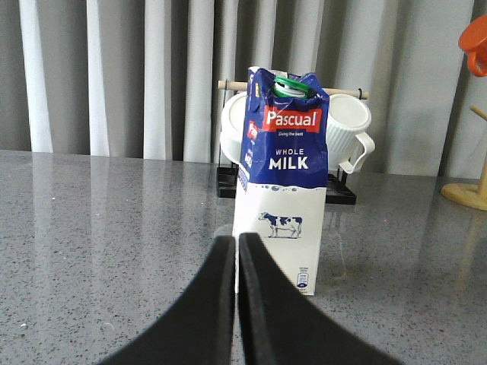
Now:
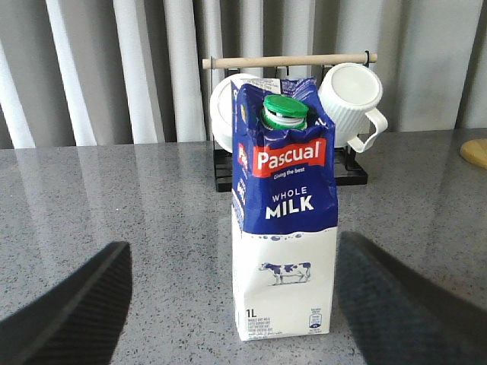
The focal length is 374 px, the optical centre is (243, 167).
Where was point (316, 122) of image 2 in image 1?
[315, 96]
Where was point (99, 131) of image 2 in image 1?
[114, 145]
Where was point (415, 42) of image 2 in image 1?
[403, 94]
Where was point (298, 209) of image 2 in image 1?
[296, 166]
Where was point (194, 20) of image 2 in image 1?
[213, 55]
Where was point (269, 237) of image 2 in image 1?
[270, 187]
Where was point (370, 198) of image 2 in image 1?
[357, 214]
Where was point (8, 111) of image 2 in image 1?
[35, 116]
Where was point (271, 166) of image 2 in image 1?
[277, 123]
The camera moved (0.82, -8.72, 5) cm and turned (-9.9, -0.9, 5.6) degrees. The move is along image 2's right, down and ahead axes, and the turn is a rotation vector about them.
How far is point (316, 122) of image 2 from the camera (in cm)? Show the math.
In image 1: (315, 96)
Lens distortion: small
Corrected for the turn = (315, 96) rotated by (9.9, 0.9, -5.6) degrees = (314, 18)
Parallax in y = 18 - 122 = -104 px
Pixels from centre = 18 - 167 = -149 px
Depth = (focal length * move down - pixels from centre * move ahead) / parallax = (374 * (-8.72) - (-149) * 5) / (-104) = (-3261.28 - (-745)) / (-104) = -2516.28 / (-104) = 24.2 cm
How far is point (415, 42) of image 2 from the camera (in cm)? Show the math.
In image 1: (403, 94)
Lens distortion: small
Corrected for the turn = (403, 94) rotated by (9.9, 0.9, -5.6) degrees = (407, 6)
Parallax in y = 6 - 42 = -36 px
Pixels from centre = 6 - 167 = -161 px
Depth = (focal length * move down - pixels from centre * move ahead) / parallax = (374 * (-8.72) - (-161) * 5) / (-36) = (-3261.28 - (-805)) / (-36) = -2456.28 / (-36) = 68.2 cm
